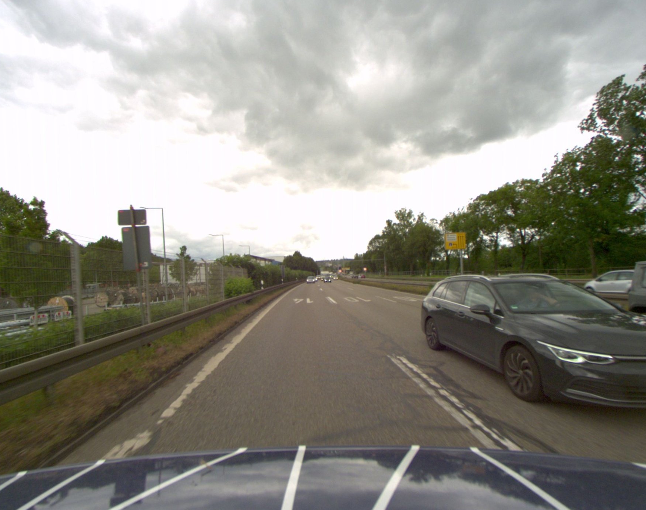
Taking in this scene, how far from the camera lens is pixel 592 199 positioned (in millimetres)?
29326

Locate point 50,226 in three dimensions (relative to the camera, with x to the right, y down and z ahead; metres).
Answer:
(-10.47, -1.06, 12.30)

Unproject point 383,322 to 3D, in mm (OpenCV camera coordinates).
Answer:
(1974, 2281, 11146)

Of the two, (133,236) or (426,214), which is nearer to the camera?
(133,236)

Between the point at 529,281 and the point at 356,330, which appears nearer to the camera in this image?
the point at 356,330

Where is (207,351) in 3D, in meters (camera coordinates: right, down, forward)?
(-2.51, 2.09, 6.95)

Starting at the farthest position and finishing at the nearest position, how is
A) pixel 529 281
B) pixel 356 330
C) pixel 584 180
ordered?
pixel 529 281, pixel 584 180, pixel 356 330

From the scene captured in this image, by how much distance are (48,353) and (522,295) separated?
8791 millimetres

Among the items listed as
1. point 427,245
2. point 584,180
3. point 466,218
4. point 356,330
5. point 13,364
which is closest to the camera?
point 13,364

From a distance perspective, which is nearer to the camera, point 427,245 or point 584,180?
point 584,180

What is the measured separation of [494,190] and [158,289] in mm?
58911

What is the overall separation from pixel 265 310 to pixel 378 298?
27.1ft

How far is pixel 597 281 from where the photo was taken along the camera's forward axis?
7.76m

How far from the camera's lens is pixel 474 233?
5536 centimetres

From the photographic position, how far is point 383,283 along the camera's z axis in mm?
41945

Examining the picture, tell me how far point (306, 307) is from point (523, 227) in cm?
3934

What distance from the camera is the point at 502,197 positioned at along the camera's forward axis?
48215 millimetres

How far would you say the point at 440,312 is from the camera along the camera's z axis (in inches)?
234

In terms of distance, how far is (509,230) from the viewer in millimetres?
57371

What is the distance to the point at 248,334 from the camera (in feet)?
31.0

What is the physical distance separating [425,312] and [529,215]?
4346 cm

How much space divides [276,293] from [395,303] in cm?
1127

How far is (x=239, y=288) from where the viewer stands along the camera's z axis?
1540 cm
